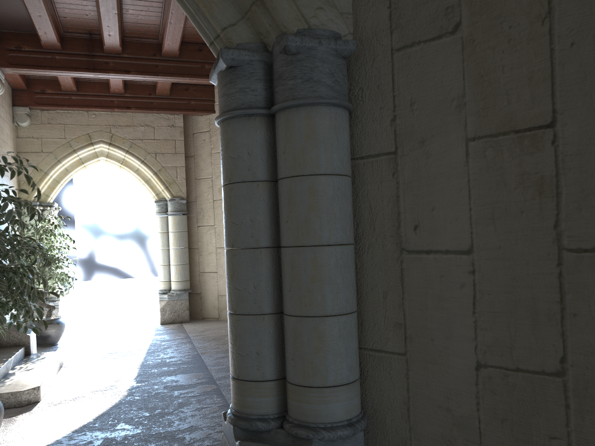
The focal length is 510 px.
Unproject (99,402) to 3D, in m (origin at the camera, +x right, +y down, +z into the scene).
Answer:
(-1.39, 1.10, 3.62)

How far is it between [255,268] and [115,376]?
10.1 ft

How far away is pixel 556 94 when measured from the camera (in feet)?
4.51

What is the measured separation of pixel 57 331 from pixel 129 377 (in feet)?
6.72

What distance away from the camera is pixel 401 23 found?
1.69 m

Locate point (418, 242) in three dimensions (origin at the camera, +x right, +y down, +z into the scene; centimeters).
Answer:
(39, -1, 168)

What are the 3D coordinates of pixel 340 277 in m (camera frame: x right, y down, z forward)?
(0.14, 0.10, 1.70)

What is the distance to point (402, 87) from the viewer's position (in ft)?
5.57

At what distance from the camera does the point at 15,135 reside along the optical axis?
6625 millimetres

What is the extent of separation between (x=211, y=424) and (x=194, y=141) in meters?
5.18

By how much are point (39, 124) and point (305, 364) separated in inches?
251

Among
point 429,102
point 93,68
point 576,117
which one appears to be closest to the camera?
point 576,117

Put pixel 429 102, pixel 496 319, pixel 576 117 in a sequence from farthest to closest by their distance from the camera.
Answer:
pixel 429 102
pixel 496 319
pixel 576 117

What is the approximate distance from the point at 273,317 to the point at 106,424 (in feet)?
6.37

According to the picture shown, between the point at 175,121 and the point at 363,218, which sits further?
the point at 175,121

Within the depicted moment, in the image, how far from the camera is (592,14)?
4.29ft

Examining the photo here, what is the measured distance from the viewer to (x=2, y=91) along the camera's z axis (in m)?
5.28

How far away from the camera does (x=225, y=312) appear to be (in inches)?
287

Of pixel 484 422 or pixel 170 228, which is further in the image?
pixel 170 228

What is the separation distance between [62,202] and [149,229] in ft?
4.76

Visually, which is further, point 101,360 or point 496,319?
point 101,360

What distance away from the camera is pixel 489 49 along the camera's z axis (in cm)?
149

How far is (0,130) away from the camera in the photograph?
5825 mm
